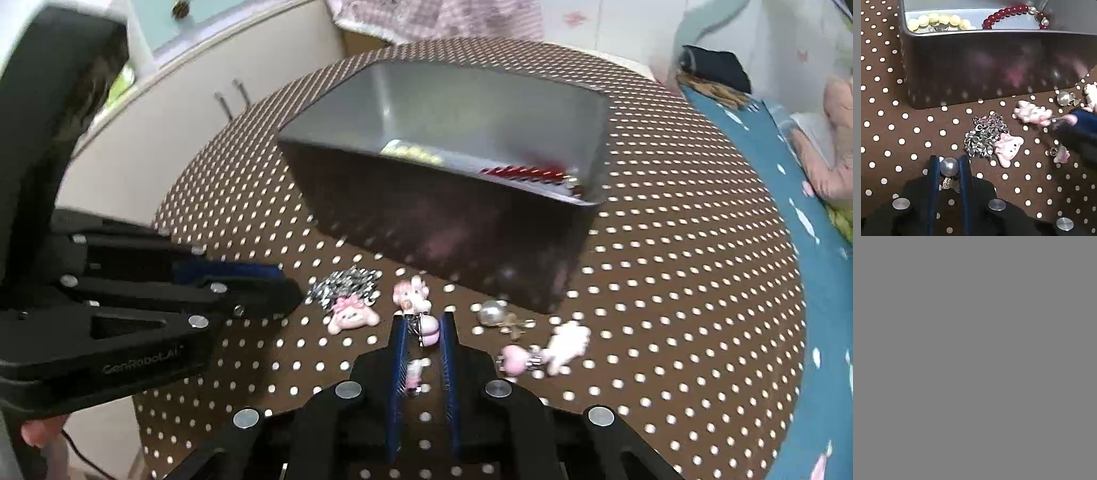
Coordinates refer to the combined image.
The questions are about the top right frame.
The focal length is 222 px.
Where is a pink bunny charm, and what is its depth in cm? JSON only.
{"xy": [1008, 147], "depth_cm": 13.6}
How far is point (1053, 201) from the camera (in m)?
0.129
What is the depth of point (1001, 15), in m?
0.189
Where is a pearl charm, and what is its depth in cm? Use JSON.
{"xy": [949, 167], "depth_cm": 12.4}
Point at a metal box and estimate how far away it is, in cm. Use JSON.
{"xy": [985, 78], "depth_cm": 12.8}
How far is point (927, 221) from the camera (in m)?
0.074
